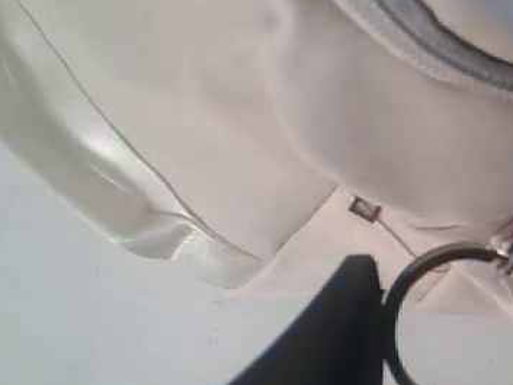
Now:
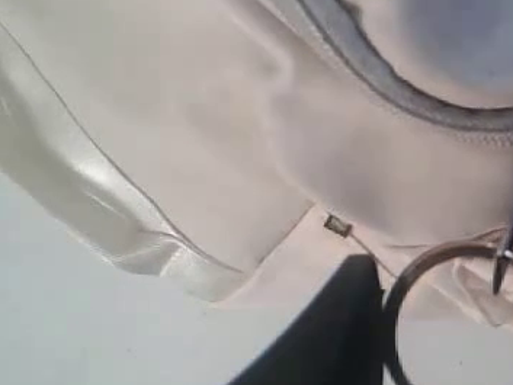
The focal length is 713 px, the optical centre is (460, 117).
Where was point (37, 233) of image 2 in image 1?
[40, 209]
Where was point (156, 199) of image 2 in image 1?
[167, 177]
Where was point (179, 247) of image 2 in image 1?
[192, 230]
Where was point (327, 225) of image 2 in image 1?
[353, 209]
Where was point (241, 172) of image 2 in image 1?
[261, 150]
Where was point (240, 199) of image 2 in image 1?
[258, 180]
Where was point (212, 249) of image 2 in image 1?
[228, 232]
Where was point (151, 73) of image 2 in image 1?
[165, 39]
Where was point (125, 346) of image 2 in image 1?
[132, 334]
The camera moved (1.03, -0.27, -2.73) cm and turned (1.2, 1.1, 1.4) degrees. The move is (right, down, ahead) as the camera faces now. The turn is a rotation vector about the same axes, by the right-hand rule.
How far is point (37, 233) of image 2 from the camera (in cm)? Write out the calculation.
Same point in image 1: (40, 209)
Lens distortion: too large to triangulate
Depth by eye ≈ 32.6 cm
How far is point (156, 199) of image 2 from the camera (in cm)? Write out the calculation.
Same point in image 1: (167, 177)
Lens distortion: small
Without the rotation = (167, 177) rotated by (-1.2, -1.1, -1.4) degrees = (152, 200)
Parallax in x = 152 - 156 = -4 px, too small to triangulate
Depth by eye ≈ 31.1 cm
